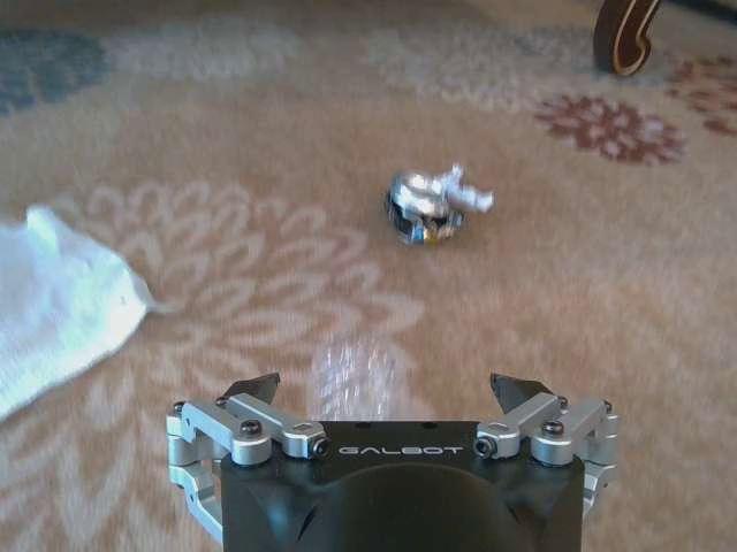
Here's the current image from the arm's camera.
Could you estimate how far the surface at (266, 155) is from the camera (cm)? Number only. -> 52.3
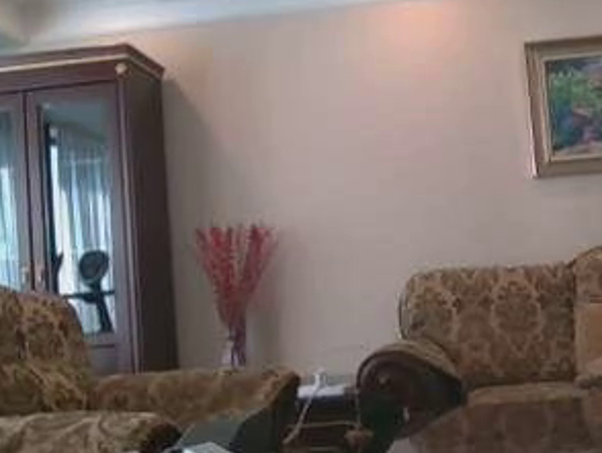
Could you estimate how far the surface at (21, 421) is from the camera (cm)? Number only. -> 158.6
